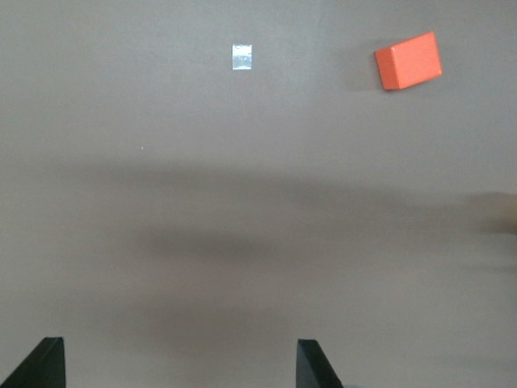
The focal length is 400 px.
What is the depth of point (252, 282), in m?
0.557
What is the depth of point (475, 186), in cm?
51.4
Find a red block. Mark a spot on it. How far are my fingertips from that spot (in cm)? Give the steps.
Where the fingertips would meet: at (181, 348), depth ≈ 16.4 cm
Red block: at (408, 62), depth ≈ 43.8 cm
Ahead = object depth - fingertip depth = 43.8 - 16.4 = 27.4 cm
Right of the fingertips ≈ 23.6 cm
Down from the fingertips ≈ -21.5 cm
Distance = √(ahead² + right² + down²) = √(27.4² + 23.6² + (-21.5)²) = 42.1 cm
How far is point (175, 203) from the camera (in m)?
0.532
